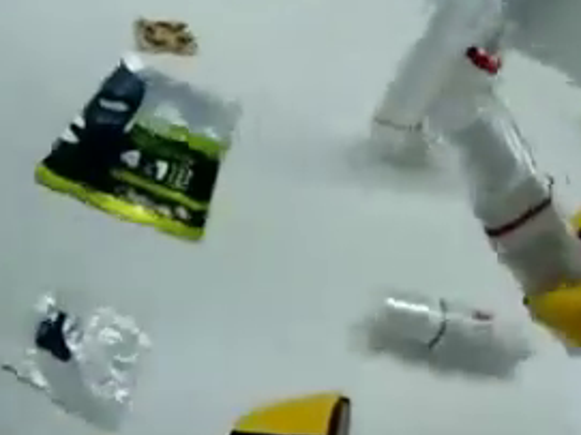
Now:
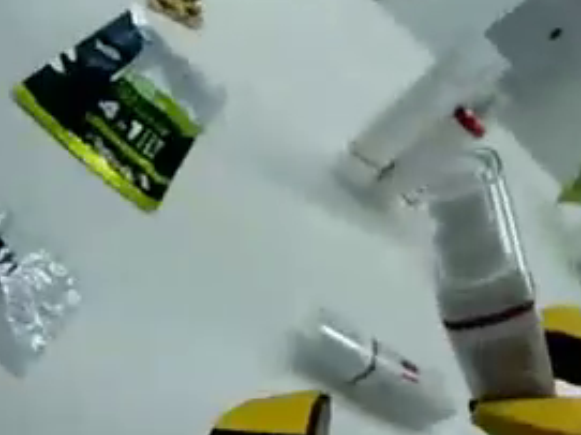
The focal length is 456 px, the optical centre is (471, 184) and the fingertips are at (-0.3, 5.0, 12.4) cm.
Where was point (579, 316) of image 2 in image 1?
out of view
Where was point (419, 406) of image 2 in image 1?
[496, 352]
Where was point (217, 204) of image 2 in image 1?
[259, 215]
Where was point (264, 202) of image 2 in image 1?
[304, 197]
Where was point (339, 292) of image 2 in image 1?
[398, 264]
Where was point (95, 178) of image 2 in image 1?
[135, 226]
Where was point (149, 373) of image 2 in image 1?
[233, 392]
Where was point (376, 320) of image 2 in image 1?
[439, 280]
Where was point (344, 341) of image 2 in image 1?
[412, 309]
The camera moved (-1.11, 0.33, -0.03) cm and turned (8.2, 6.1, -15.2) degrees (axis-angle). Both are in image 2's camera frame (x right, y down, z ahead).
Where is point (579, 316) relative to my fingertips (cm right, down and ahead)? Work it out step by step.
In image 1: out of view, so can't triangulate
Depth by eye ≈ 17.4 cm
Right of the camera ≈ 4.4 cm
Down from the camera ≈ 5.3 cm
From the fingertips = (right, down, depth) - fingertips = (4.4, 5.3, 17.4) - (-0.3, 5.0, 12.4) = (4.7, 0.3, 5.0) cm
Would the fingertips close on that exact spot? no
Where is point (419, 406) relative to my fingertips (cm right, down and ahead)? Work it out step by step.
In image 1: (496, 352)
Lens distortion: too large to triangulate
Depth by eye ≈ 28.1 cm
Right of the camera ≈ -3.5 cm
Down from the camera ≈ 14.9 cm
From the fingertips = (right, down, depth) - fingertips = (-3.5, 14.9, 28.1) - (-0.3, 5.0, 12.4) = (-3.2, 9.9, 15.7) cm
Would the fingertips close on that exact spot? no
